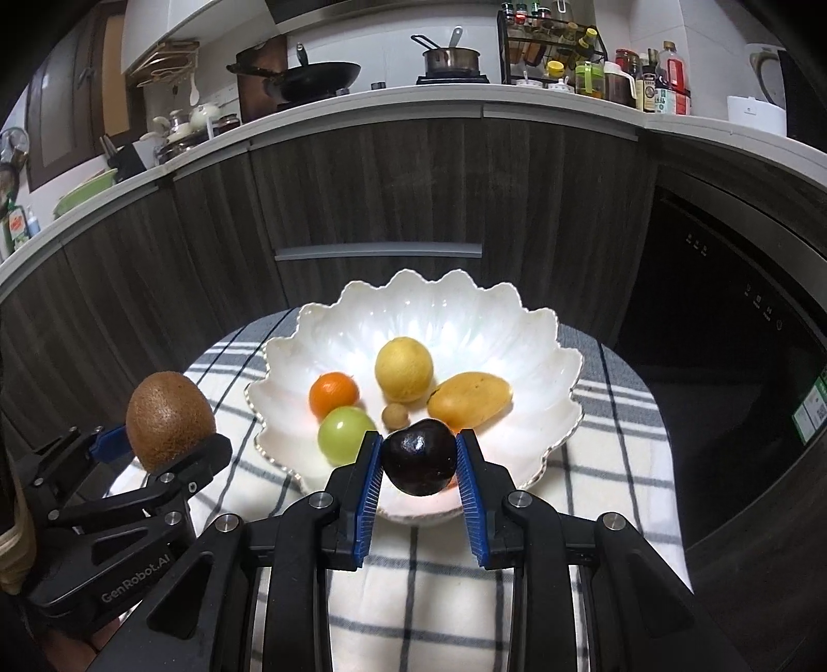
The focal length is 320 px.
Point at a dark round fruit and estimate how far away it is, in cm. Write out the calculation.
Location: (417, 456)
Opposite edges: (387, 474), (455, 444)
Apparent size = √((455 - 387)² + (474 - 444)²) = 74 px
True size ≈ 2.7 cm
Distance from the camera = focal length · true size / apparent size = 320 · 2.7 / 74 = 11.7 cm
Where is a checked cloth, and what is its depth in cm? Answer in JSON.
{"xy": [420, 607], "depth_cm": 16.8}
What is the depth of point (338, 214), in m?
0.735
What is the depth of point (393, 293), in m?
0.367
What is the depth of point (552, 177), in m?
0.579
